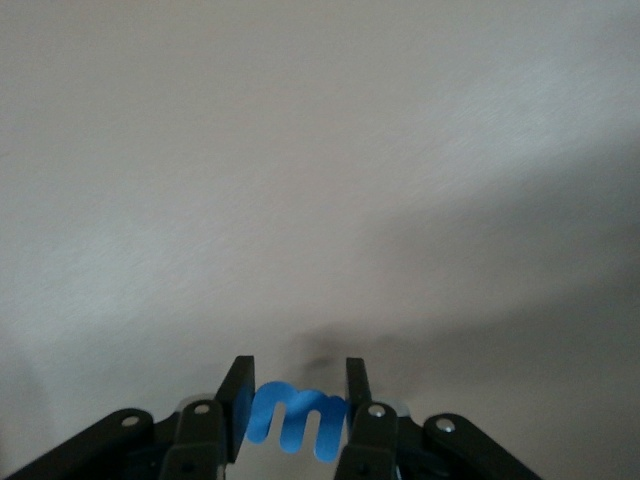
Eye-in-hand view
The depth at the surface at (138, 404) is 199 mm.
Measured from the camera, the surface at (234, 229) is 195 mm away.
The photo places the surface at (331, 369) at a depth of 192 mm.
